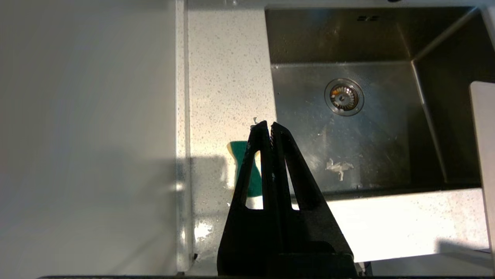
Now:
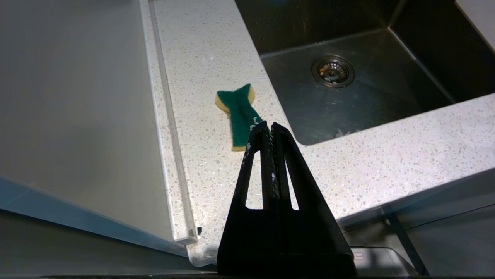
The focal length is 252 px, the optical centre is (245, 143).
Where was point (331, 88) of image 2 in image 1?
[337, 115]
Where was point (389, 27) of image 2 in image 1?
[412, 61]
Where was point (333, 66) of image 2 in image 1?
[346, 90]
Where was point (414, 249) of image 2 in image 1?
hidden
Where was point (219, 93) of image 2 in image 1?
[231, 142]
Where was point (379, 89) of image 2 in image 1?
[380, 126]
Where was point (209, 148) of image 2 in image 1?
[214, 188]
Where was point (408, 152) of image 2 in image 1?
[370, 227]
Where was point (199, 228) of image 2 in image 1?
[196, 254]
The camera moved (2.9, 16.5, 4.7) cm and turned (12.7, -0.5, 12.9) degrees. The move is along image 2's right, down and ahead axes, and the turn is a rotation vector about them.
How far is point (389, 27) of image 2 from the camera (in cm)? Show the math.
Match in image 1: (412, 61)
Lens distortion: small
Corrected for the turn = (412, 61) rotated by (-12.7, 0.5, -12.9) degrees = (390, 86)
Shift in y = 86 - 27 = 59 px
Pixels from centre = 86 - 143 = -57 px
Depth = (focal length * move down - pixels from centre * move ahead) / shift = (252 * 16.5 - (-57) * 4.7) / 59 = (4158 - (-267.9)) / 59 = 4425.9 / 59 = 75.0 cm
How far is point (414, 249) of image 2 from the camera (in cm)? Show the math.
Match in image 1: hidden, so can't triangulate
Depth ~ 92.4 cm
